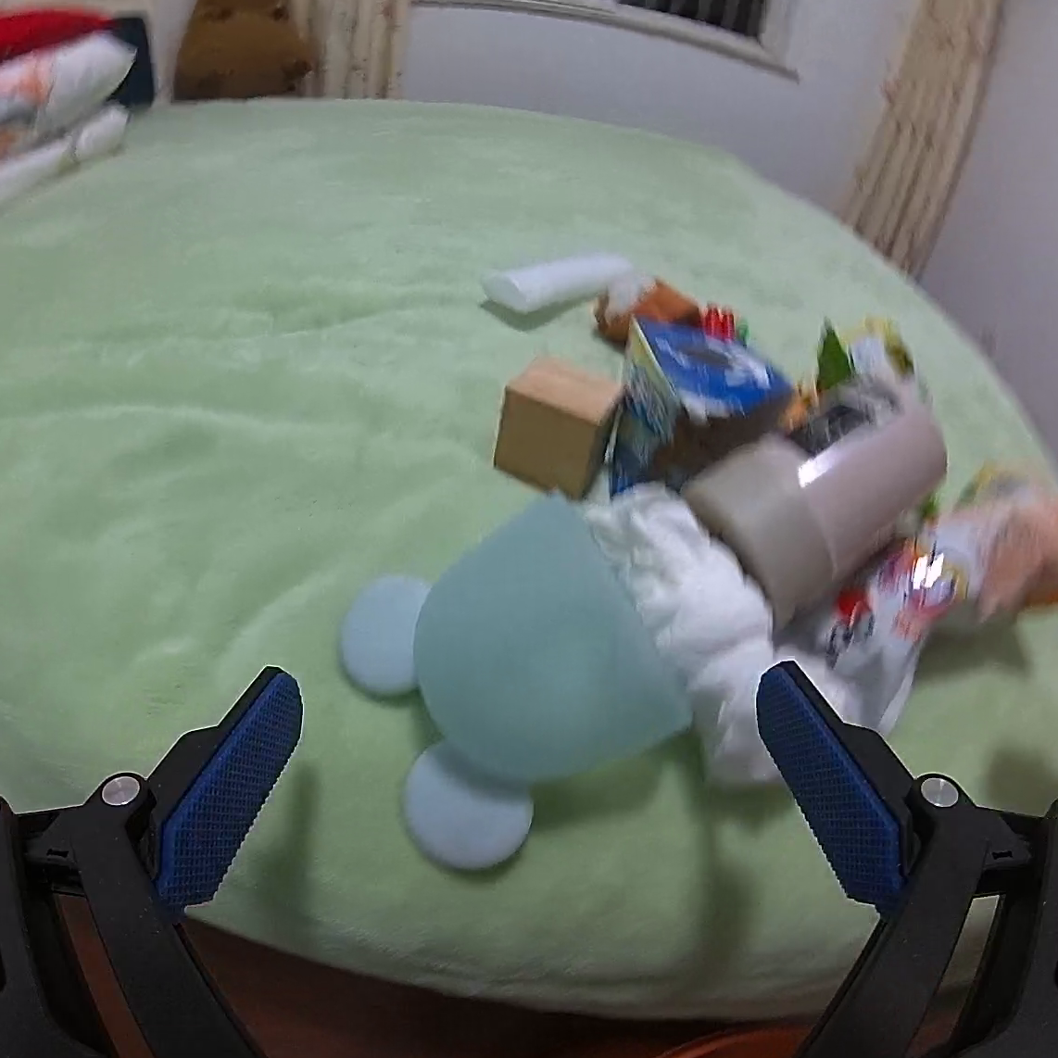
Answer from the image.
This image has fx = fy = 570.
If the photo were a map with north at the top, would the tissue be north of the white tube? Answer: no
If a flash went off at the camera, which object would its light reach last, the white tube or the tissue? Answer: the white tube
